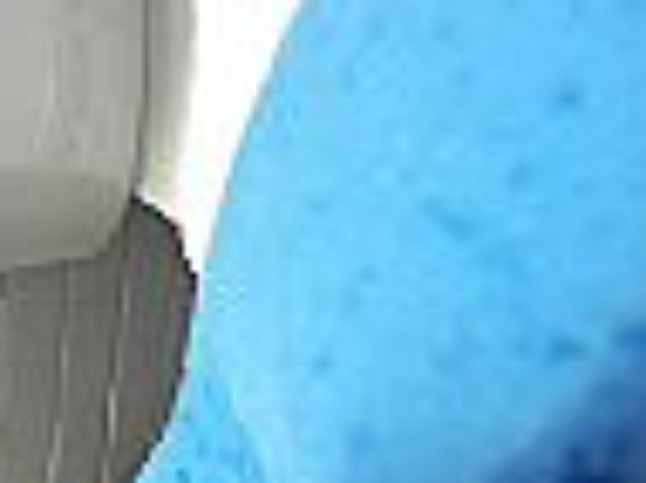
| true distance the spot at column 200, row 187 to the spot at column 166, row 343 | 0.507 m |
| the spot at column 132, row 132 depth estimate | 0.542 m |
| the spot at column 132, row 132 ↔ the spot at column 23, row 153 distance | 0.100 m |
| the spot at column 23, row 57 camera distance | 0.466 m |
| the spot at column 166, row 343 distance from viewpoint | 0.878 m |
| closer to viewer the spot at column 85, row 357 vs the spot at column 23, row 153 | the spot at column 23, row 153 |
